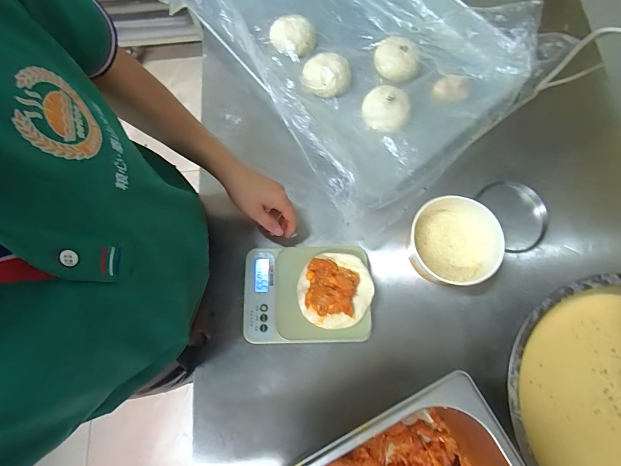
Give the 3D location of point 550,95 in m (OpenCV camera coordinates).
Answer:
(0.411, -0.236, 0.573)

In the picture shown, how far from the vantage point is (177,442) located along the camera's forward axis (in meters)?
1.207

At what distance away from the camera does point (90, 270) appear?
0.218 meters

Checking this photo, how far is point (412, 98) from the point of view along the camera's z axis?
1.897ft

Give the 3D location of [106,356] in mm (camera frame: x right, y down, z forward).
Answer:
(-148, 89, 243)

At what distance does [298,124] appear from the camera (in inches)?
20.62

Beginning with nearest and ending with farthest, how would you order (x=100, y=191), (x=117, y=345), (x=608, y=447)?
(x=100, y=191), (x=117, y=345), (x=608, y=447)

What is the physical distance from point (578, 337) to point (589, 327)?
0.020 meters

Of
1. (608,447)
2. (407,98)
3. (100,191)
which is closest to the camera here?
(100,191)

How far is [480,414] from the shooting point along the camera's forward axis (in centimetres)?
34.8

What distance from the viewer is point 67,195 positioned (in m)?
0.205

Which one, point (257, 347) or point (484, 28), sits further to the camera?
point (484, 28)

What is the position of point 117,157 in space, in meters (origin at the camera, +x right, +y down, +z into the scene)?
(-0.140, -0.055, 0.242)

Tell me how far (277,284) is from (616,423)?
0.482 meters

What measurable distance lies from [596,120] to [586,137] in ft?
0.099

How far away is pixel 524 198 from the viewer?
560mm

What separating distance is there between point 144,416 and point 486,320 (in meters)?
1.254

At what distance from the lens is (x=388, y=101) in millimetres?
583

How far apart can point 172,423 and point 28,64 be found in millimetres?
1350

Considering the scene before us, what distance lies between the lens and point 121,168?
243 mm

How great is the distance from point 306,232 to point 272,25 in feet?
1.370

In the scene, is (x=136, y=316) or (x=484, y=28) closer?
(x=136, y=316)

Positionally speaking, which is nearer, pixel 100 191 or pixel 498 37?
pixel 100 191
